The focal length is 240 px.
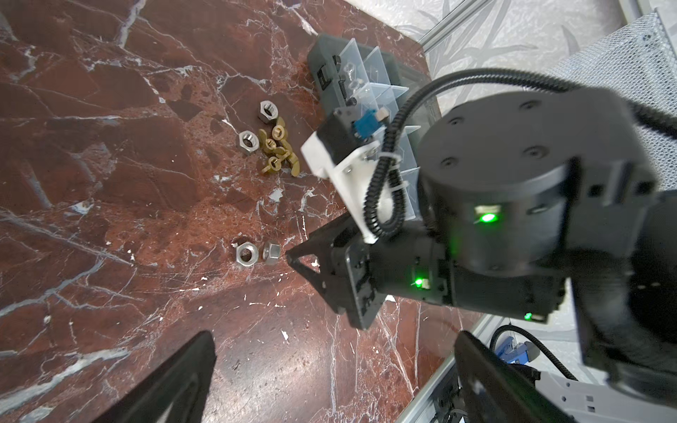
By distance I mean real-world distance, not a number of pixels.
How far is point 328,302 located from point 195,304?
0.431ft

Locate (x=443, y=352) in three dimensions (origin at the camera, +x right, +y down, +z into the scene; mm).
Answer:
(203, 253, 453)

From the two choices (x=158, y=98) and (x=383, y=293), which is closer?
(x=383, y=293)

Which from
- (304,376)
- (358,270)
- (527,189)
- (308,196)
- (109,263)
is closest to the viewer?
(527,189)

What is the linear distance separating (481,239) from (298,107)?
0.32 meters

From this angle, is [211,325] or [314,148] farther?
[211,325]

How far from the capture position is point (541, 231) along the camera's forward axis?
3.62 inches

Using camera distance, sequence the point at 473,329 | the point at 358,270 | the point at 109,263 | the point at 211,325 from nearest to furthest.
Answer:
1. the point at 358,270
2. the point at 109,263
3. the point at 211,325
4. the point at 473,329

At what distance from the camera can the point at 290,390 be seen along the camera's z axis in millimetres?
267

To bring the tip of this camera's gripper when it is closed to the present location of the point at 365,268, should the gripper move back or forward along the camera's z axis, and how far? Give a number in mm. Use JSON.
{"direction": "forward", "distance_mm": 85}

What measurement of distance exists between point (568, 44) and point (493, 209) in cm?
70.9

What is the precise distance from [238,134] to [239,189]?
0.07 meters

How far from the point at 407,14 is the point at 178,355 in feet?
2.60

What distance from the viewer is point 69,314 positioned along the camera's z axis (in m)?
0.18

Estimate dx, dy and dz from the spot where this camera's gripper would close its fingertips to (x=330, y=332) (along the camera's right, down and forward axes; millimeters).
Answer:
(-7, 100, 220)

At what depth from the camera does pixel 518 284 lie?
130 mm

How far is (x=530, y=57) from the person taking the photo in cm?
56.7

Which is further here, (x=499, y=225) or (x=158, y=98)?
(x=158, y=98)

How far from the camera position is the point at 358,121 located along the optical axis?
0.18 metres

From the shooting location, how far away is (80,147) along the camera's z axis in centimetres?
20.2

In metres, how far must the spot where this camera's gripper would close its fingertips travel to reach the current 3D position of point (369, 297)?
0.09

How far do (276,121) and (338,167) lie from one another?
7.45 inches

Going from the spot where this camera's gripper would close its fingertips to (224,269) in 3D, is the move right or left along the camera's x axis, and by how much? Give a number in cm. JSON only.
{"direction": "left", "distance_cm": 11.8}

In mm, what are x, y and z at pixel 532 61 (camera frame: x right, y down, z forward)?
(468, -333, 566)

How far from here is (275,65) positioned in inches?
13.71

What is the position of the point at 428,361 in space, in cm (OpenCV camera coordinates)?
(16.4, 25.1, 42.3)

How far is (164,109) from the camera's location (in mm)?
247
